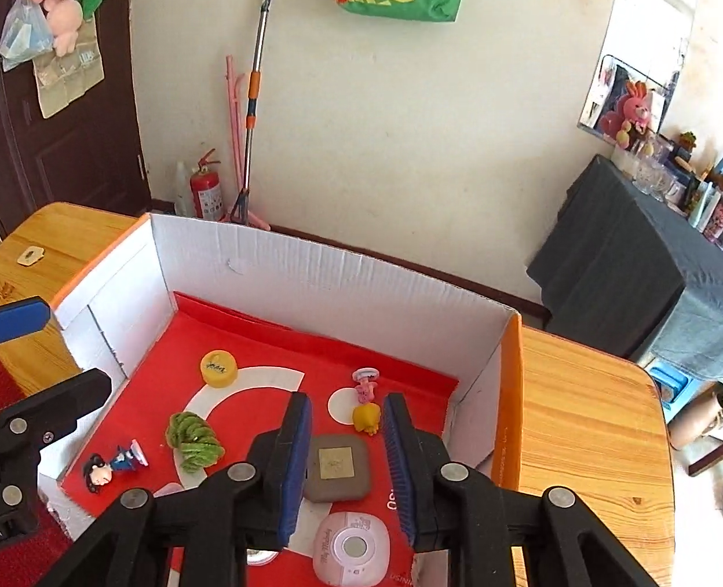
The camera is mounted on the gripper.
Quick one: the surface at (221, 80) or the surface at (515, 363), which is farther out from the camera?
the surface at (221, 80)
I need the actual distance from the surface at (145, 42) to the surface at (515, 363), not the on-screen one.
about 66.4 inches
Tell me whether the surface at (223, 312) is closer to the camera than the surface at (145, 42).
yep
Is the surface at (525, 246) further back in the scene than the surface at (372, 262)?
yep
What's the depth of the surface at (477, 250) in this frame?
about 52.7 inches
